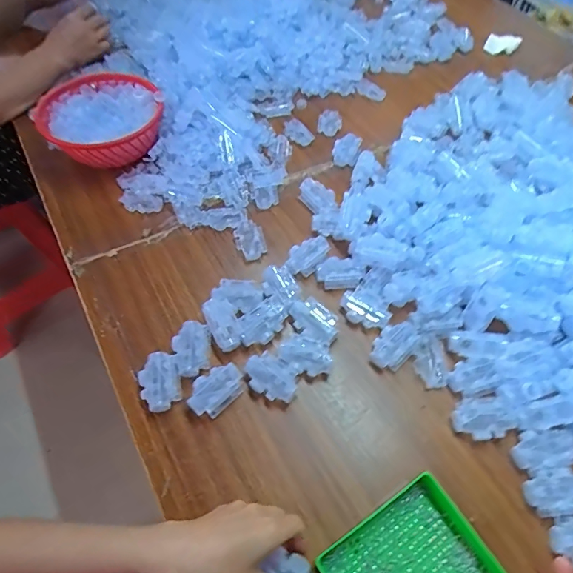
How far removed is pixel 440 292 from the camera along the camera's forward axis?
54.5 centimetres

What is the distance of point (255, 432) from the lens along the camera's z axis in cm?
49.5

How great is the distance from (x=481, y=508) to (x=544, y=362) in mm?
186

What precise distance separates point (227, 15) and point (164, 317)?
0.62 metres

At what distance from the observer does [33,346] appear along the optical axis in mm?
1206

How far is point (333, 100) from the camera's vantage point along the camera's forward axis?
82.7 centimetres

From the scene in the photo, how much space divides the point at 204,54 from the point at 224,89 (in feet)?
0.34

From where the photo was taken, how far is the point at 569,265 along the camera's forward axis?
1.747 ft

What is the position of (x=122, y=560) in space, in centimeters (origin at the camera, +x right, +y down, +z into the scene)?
(-12.8, 21.5, 32.5)

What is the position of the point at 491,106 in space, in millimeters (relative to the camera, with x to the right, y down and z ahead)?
(370, -324, 749)

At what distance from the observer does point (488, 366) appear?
51.1 centimetres

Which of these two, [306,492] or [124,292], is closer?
[306,492]

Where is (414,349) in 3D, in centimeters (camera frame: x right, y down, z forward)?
(16.5, 8.2, 53.6)

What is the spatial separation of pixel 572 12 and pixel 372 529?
1.46 m

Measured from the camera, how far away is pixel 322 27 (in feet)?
2.90

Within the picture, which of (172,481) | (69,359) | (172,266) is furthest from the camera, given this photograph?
(69,359)

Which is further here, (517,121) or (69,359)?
(69,359)

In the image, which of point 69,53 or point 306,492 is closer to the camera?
point 306,492

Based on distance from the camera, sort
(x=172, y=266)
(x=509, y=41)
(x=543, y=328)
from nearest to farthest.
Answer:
1. (x=543, y=328)
2. (x=172, y=266)
3. (x=509, y=41)

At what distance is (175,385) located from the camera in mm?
505

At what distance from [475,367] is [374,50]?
70.0 centimetres

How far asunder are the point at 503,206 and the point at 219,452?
1.643 feet

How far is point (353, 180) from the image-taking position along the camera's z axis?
2.261 feet
